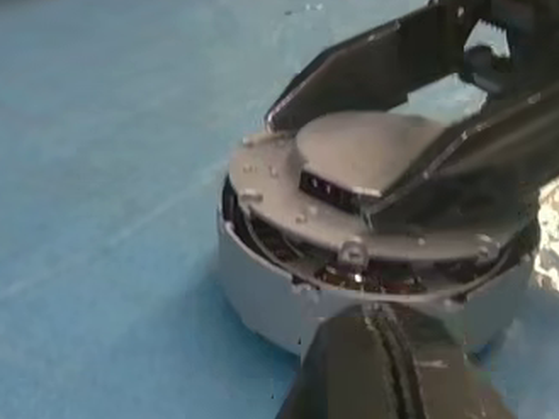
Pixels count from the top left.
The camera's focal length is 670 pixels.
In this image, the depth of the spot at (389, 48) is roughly 21 centimeters.
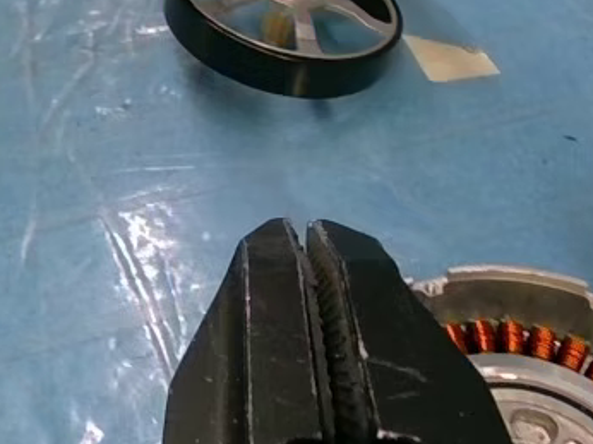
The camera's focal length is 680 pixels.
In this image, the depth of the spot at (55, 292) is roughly 19 centimeters.
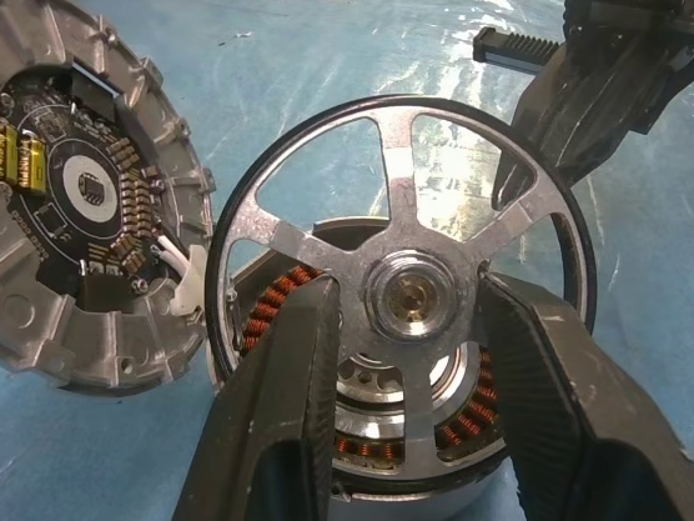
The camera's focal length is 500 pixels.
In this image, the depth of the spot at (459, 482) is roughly 11 centimeters.
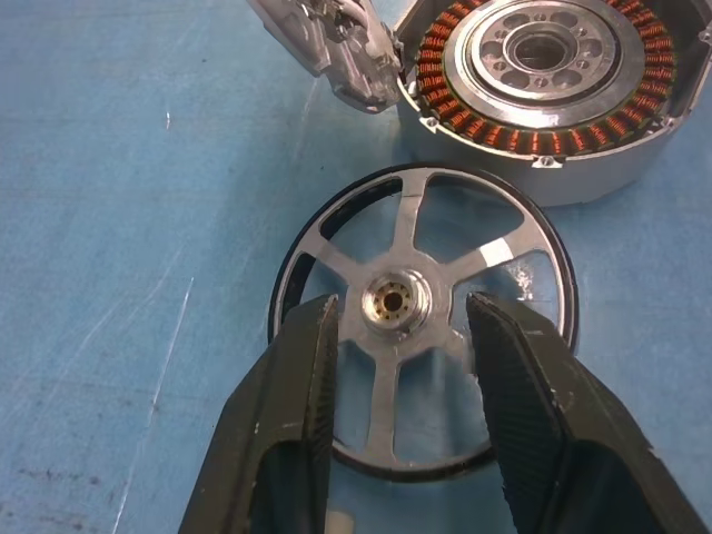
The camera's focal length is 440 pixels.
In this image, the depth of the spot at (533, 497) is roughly 7 centimeters.
